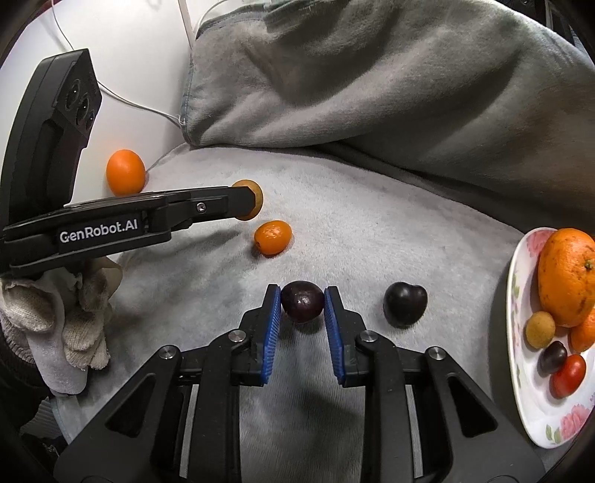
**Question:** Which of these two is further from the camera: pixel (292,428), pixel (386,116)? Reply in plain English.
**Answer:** Pixel (386,116), I'd say.

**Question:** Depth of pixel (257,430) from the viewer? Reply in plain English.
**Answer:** Its depth is about 93 millimetres.

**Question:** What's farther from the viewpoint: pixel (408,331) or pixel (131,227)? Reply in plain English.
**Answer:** Pixel (408,331) is the farther one.

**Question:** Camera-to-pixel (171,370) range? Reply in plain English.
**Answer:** 56 millimetres, roughly.

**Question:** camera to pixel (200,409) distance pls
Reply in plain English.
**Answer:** Close to 44 millimetres.

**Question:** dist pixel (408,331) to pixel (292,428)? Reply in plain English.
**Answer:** Looks like 89 millimetres.

